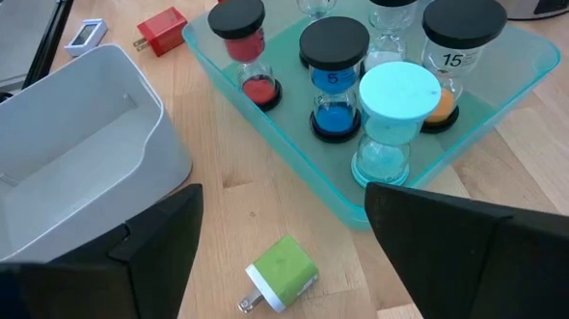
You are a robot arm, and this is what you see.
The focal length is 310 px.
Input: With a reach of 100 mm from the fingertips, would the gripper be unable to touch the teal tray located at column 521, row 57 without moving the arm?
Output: yes
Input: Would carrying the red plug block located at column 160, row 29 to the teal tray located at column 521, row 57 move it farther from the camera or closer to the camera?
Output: closer
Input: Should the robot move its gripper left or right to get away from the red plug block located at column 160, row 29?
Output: right
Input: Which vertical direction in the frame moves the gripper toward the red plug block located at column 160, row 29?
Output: up
